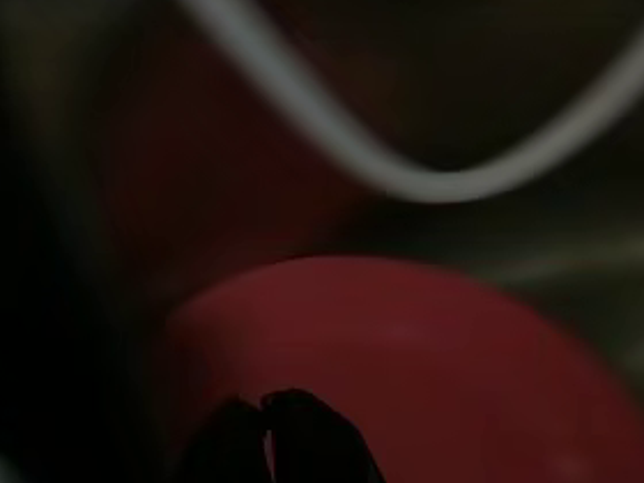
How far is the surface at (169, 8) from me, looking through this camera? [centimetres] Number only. 24.1
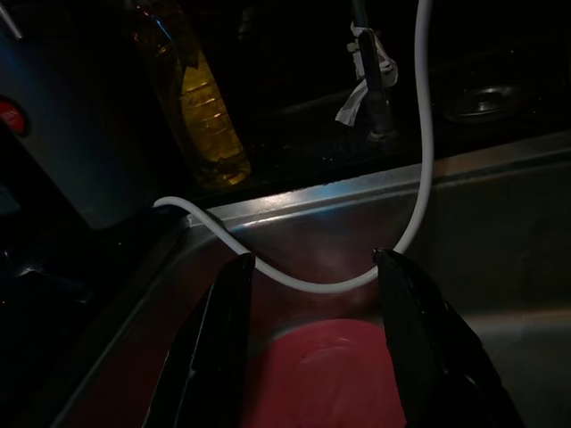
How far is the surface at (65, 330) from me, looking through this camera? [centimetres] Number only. 29.8
